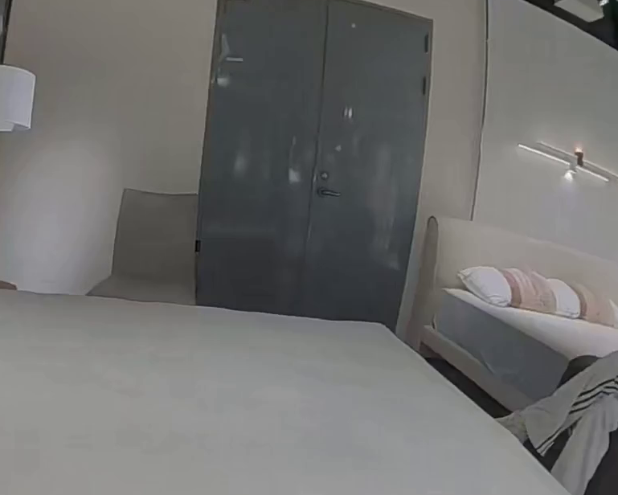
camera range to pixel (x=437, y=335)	2.85m
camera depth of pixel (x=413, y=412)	0.80m
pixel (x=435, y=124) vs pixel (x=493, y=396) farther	pixel (x=435, y=124)
